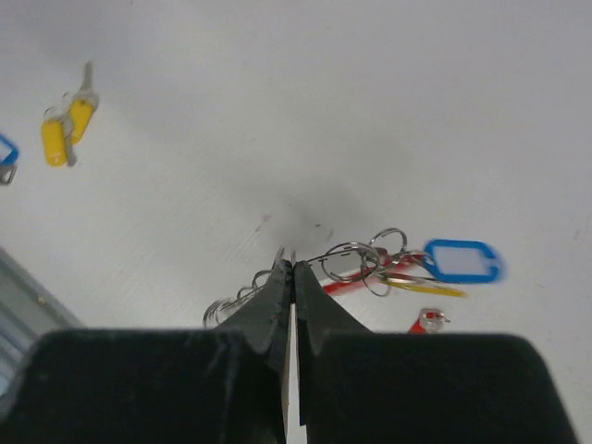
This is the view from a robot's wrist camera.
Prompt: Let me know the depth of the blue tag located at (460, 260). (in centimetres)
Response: 37.5

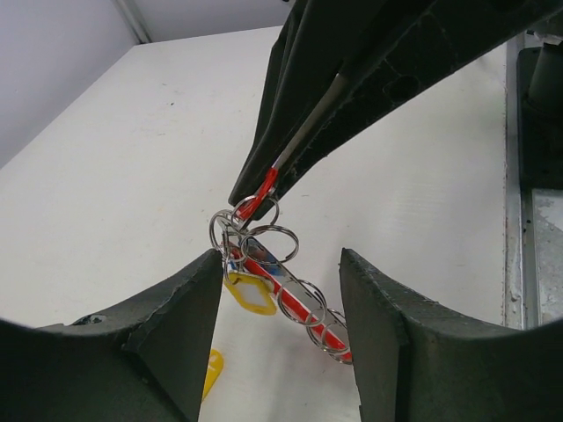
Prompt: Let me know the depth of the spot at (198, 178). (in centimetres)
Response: 39.8

